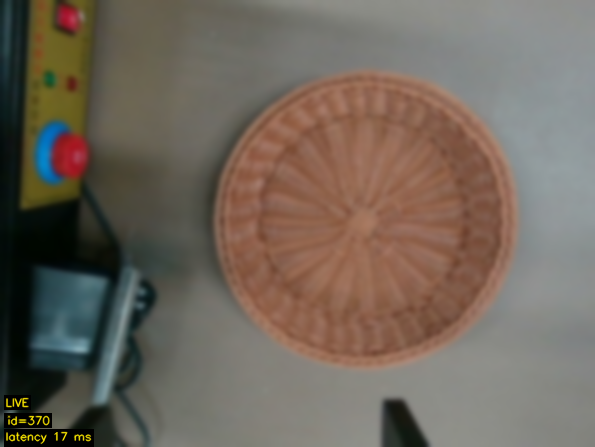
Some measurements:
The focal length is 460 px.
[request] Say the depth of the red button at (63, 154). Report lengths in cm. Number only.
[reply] 43.2
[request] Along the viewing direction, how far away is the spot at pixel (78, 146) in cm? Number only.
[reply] 44.9
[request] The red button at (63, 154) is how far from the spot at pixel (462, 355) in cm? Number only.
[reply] 46.5
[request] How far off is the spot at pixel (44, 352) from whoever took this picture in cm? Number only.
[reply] 47.0
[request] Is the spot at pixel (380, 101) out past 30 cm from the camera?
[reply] yes
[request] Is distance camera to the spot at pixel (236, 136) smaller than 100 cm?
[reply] yes
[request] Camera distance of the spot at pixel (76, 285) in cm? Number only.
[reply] 46.1
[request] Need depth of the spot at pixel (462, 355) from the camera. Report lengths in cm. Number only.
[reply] 52.0
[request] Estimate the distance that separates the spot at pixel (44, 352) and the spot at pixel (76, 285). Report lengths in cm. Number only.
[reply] 8.0
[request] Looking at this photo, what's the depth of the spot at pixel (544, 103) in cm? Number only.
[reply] 46.7
